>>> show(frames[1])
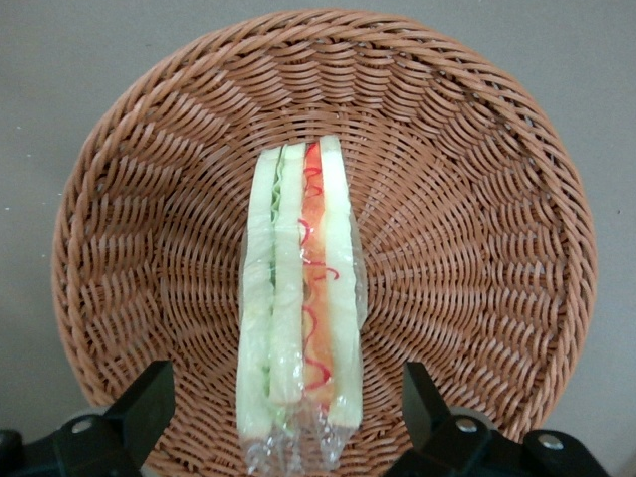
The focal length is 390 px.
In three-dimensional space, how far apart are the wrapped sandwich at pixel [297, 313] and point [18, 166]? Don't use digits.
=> Nine inches.
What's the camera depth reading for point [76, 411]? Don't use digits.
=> Eleven inches.
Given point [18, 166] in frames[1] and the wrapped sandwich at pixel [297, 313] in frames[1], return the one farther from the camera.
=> Point [18, 166] in frames[1].
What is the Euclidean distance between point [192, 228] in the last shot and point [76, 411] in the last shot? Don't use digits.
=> Seven inches.
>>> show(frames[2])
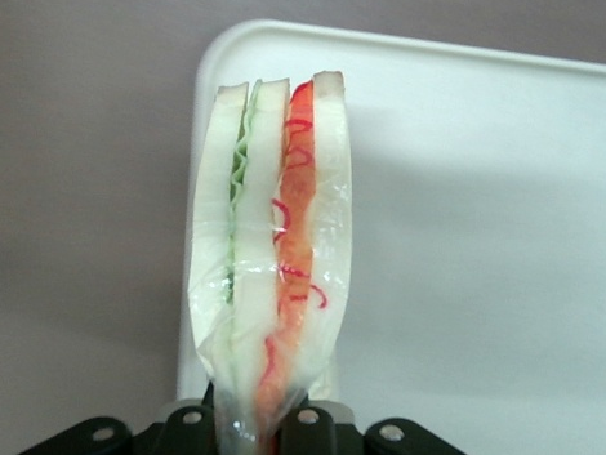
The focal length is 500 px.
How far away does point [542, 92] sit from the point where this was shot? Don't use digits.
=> Ten inches.
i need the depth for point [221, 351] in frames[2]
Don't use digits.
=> Six inches.
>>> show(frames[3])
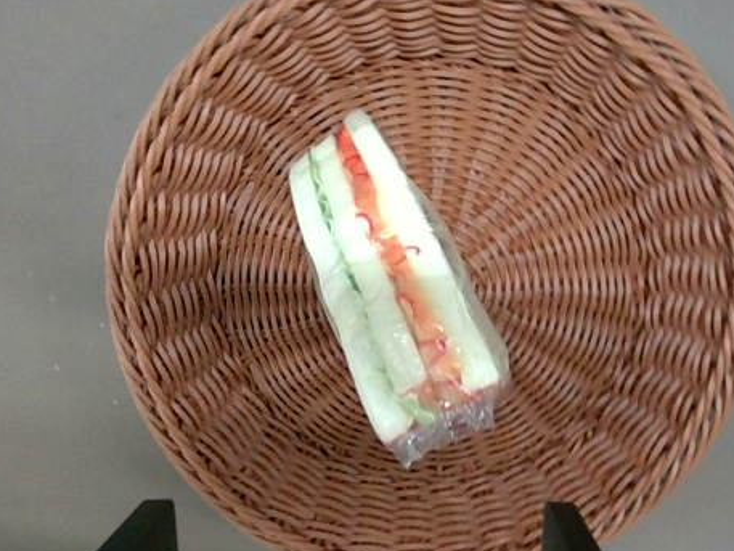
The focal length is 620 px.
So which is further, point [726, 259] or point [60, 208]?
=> Point [60, 208].
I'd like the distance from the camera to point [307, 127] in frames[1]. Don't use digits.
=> Nine inches.
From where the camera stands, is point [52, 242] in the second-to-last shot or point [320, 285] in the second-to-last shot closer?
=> Point [320, 285] in the second-to-last shot.
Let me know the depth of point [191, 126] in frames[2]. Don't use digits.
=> Ten inches.
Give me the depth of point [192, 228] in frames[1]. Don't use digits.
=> Ten inches.
